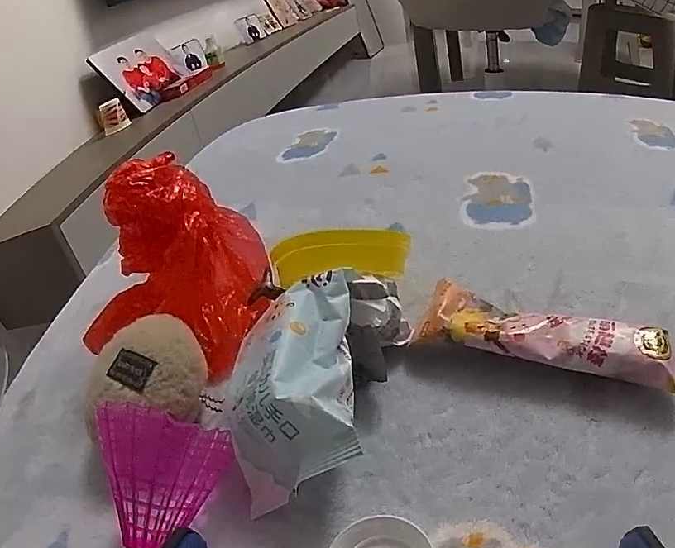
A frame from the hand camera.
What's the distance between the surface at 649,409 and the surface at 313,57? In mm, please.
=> 2210 mm.
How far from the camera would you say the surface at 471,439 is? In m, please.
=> 0.200 m.
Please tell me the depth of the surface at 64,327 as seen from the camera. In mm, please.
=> 361 mm.
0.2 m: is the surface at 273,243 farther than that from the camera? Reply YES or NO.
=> YES.
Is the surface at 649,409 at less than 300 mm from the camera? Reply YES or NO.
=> YES.
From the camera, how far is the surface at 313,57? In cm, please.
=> 212.6 cm.
